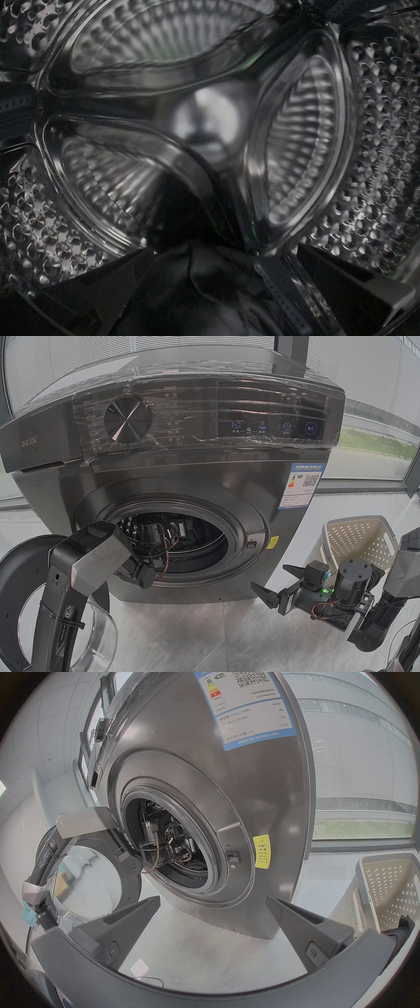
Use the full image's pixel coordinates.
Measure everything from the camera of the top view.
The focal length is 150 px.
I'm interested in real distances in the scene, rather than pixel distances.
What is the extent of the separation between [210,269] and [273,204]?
0.13 meters

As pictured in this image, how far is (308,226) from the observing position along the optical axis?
23.2cm

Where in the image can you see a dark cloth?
(193, 317)

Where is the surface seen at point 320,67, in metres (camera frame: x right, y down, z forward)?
(0.168, -0.160, 0.174)

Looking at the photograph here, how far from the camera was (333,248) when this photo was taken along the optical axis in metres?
0.18

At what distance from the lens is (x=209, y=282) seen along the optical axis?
0.424ft

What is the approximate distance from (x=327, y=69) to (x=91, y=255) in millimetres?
468

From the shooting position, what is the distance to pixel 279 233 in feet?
0.82

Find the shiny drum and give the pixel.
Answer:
(397, 122)

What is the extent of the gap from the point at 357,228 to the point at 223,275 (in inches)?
8.26

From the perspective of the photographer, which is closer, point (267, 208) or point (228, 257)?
point (228, 257)

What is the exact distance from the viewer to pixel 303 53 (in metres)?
0.16

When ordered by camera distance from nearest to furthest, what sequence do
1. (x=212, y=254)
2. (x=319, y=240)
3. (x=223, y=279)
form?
(x=223, y=279), (x=212, y=254), (x=319, y=240)

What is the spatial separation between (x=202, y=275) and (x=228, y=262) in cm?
4.3

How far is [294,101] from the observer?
0.18m

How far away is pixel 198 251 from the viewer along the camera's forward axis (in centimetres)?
16.3

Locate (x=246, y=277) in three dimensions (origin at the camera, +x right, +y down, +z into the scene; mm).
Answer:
(41, 130, 152)

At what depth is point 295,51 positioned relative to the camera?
154 mm

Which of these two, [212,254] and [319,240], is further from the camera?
[319,240]
